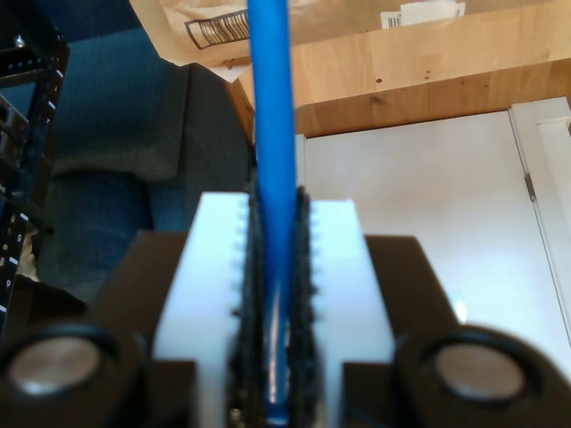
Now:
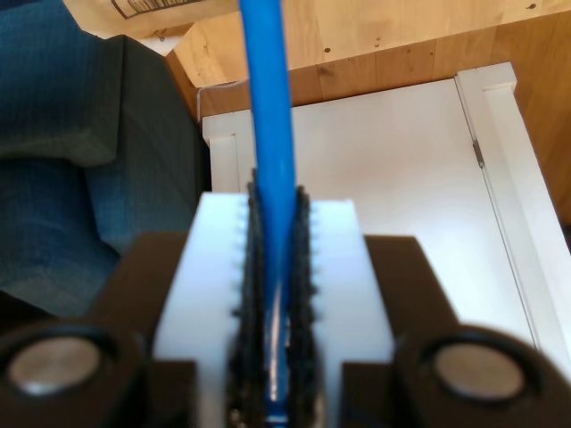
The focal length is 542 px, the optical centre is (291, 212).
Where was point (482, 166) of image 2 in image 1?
[533, 199]
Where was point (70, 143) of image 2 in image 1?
[136, 158]
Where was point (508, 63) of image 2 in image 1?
[564, 98]
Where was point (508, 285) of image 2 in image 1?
[556, 321]
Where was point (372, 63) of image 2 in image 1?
[425, 94]
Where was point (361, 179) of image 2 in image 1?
[409, 207]
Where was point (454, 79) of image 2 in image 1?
[508, 112]
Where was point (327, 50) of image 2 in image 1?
[379, 80]
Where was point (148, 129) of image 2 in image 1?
[206, 149]
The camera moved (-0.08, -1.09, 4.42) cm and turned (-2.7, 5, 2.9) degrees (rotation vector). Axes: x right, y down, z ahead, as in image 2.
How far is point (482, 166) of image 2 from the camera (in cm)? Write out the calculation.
In image 1: (533, 199)
Lens distortion: small
With the camera's turn undone = (533, 199) rotated by (2.7, -5, -2.9) degrees = (477, 164)
Parallax in x = 477 - 482 = -5 px, too small to triangulate
Estimated depth ~ 182.4 cm
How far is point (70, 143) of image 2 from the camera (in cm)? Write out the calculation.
In image 1: (136, 158)
Lens distortion: small
With the camera's turn undone = (136, 158) rotated by (2.7, -5, -2.9) degrees = (79, 139)
Parallax in x = 79 - 70 = 9 px, too small to triangulate
Estimated depth ~ 104.0 cm
